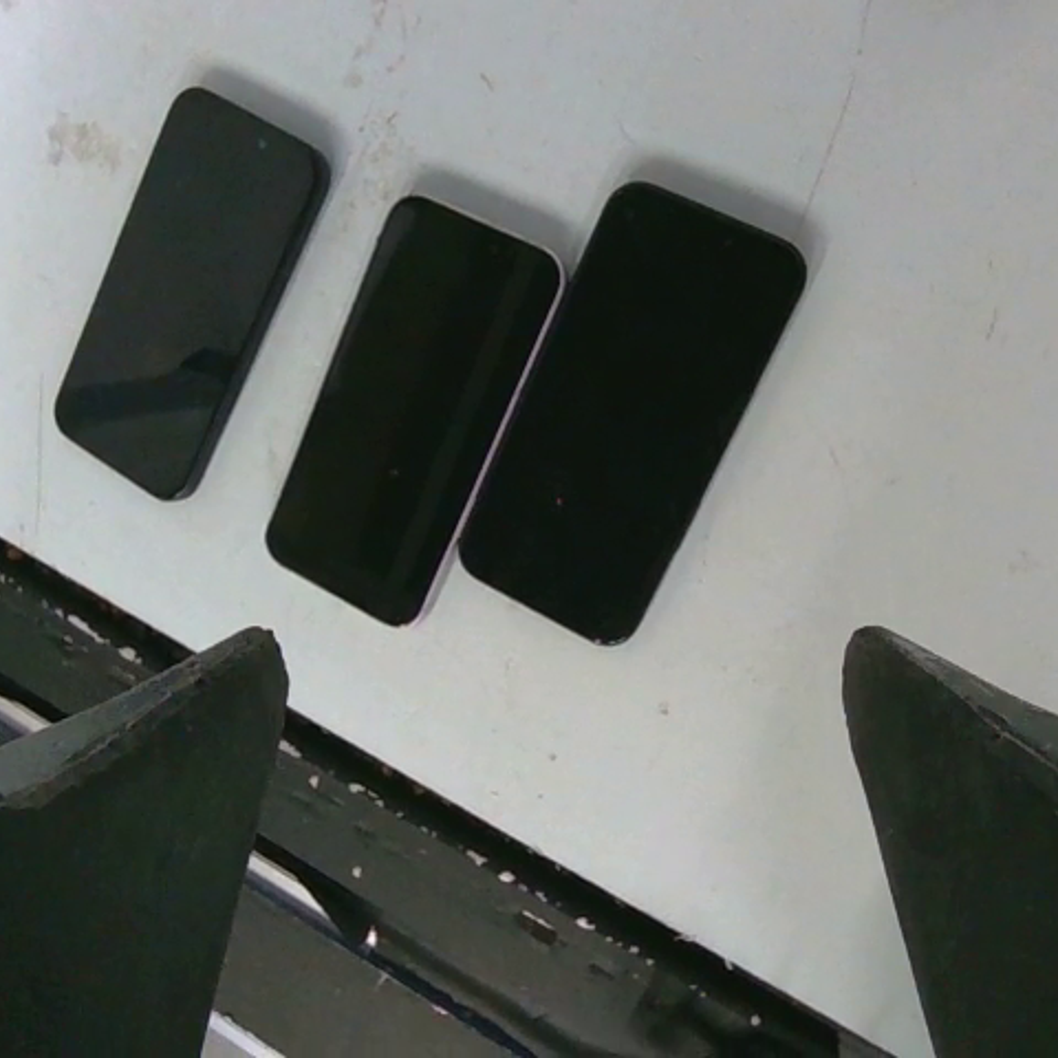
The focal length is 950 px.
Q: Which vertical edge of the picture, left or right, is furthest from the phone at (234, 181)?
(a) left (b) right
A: b
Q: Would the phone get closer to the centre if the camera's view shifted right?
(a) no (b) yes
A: a
